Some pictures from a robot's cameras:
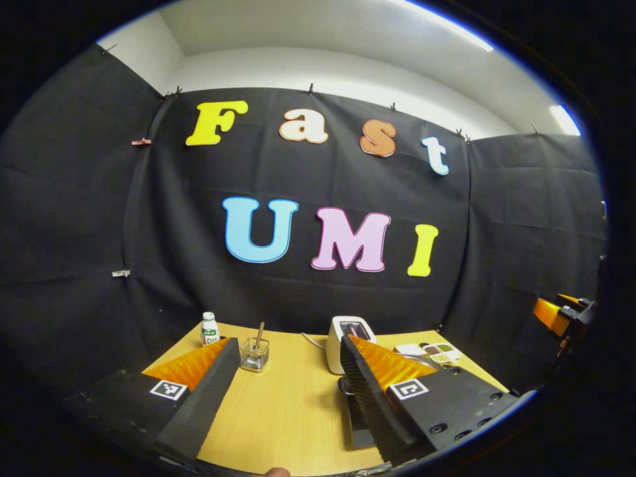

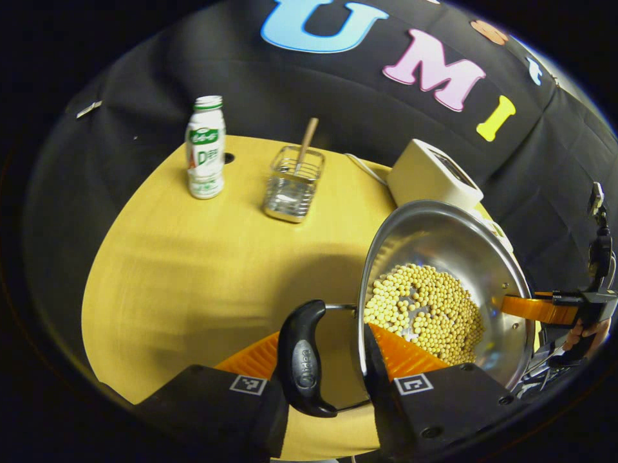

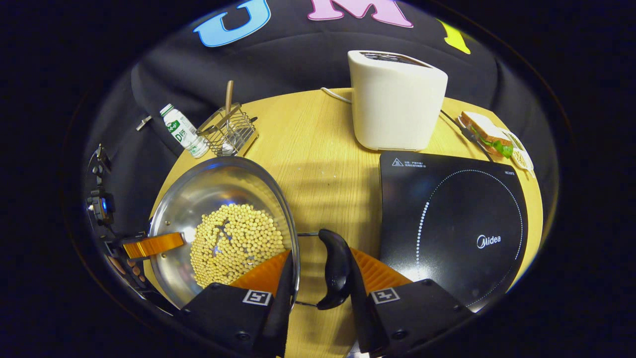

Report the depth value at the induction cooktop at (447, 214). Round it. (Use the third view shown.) 13 cm
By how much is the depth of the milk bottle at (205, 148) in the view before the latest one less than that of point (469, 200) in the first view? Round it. 85 cm
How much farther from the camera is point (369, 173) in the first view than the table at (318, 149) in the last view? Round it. 68 cm
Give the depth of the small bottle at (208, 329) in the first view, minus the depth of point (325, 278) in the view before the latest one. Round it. 26 cm
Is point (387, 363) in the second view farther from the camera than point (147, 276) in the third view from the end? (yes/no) no
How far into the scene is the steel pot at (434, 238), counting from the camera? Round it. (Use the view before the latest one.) 22 cm
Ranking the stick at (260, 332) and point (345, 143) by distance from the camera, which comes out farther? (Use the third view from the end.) point (345, 143)
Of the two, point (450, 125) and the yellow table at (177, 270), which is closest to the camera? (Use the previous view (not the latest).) the yellow table at (177, 270)
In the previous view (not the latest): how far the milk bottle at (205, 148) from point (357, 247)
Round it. 31 cm
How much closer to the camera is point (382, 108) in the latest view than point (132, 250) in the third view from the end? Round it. 53 cm
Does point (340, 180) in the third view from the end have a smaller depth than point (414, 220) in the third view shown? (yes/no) no
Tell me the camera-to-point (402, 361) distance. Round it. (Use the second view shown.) 8 cm
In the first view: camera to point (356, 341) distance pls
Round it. 13 cm
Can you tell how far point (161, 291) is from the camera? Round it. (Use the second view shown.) 21 cm
